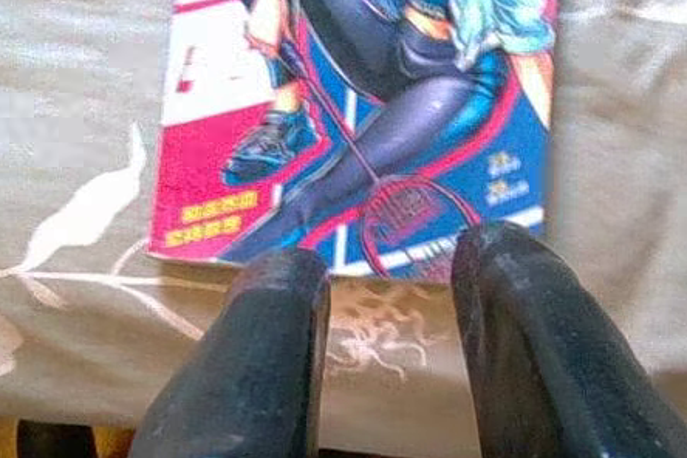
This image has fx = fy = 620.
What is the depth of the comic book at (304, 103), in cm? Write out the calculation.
Physical size ≈ 14.8 cm
Endpoints: (164, 97), (549, 115)
Apparent size = √((549 - 164)² + (115 - 97)²) = 385 px
Distance = focal length · physical size / apparent size = 620 · 14.8 / 385 = 23.8 cm
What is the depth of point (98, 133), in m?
0.243
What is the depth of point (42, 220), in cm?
24.5
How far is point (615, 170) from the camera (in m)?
0.240
